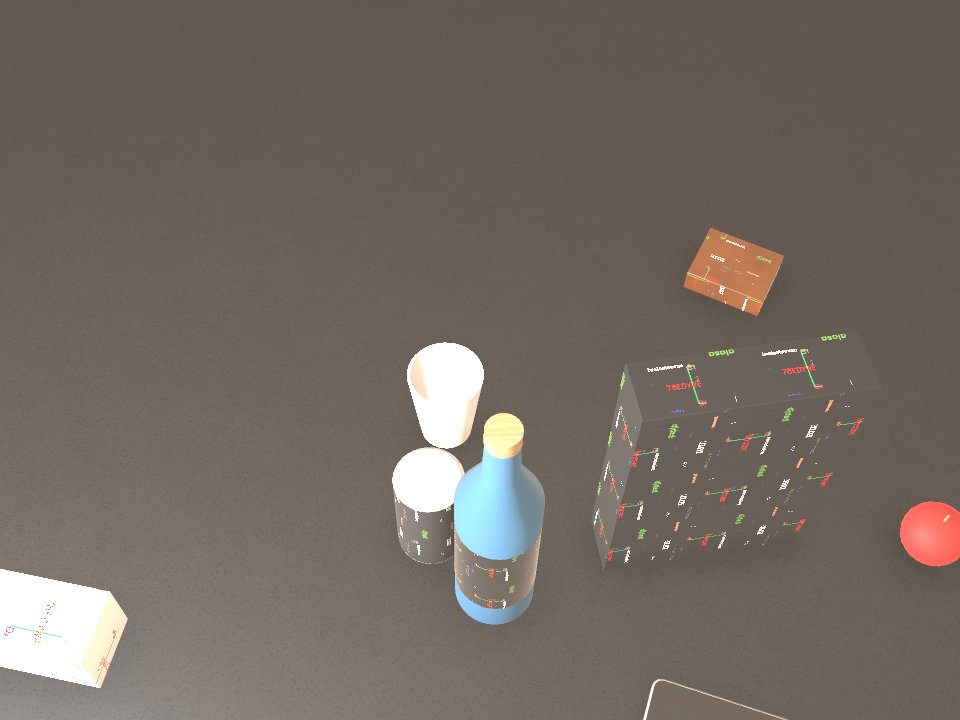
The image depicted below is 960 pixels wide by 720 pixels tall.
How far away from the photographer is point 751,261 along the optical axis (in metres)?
1.297

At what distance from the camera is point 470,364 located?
1144 mm

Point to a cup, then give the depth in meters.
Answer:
[445,384], 1.186 meters

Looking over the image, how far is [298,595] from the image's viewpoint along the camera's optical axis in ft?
3.596

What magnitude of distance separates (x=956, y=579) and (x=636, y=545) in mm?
323

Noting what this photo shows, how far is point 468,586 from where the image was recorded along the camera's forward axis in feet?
3.379

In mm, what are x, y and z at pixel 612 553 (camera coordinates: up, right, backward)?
(-184, 126, -1081)

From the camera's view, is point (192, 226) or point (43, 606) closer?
point (43, 606)

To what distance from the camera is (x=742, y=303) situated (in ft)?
4.210

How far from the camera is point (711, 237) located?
1316 mm

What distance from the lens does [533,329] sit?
1274 mm

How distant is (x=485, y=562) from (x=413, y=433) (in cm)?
26.1

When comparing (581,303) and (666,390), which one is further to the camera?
(581,303)

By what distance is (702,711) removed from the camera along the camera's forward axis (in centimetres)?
103.1

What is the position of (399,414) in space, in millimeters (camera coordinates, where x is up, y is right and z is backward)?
(-58, -86, -1210)

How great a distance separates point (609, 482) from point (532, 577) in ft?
0.367

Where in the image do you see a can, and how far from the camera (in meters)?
(426, 503), 1.017 meters

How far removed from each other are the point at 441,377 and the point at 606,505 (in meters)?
0.230

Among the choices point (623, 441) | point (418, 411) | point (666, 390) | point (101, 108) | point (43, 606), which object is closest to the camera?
point (666, 390)
